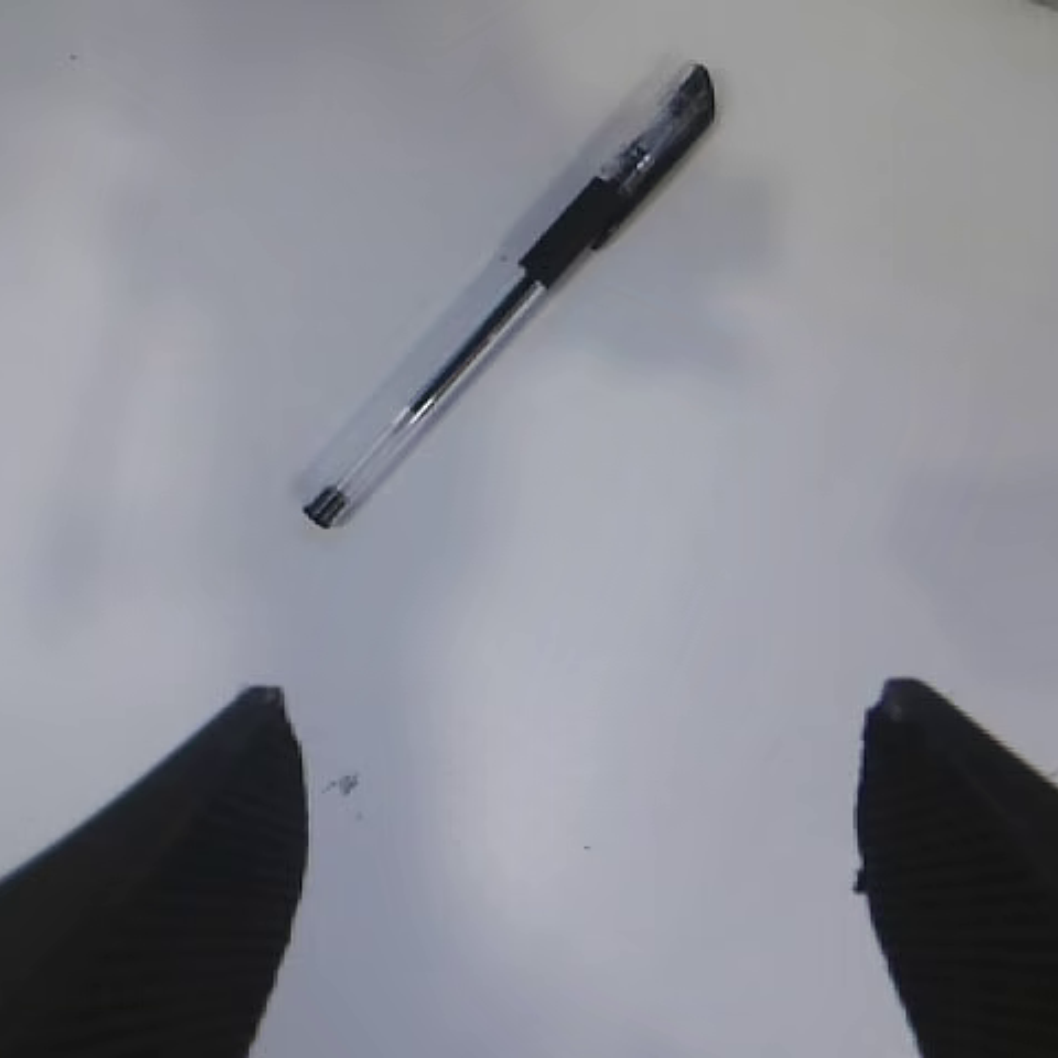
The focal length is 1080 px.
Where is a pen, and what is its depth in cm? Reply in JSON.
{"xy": [512, 294], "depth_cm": 27.3}
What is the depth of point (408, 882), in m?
0.283
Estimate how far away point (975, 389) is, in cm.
29.1
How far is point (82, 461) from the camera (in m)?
0.269
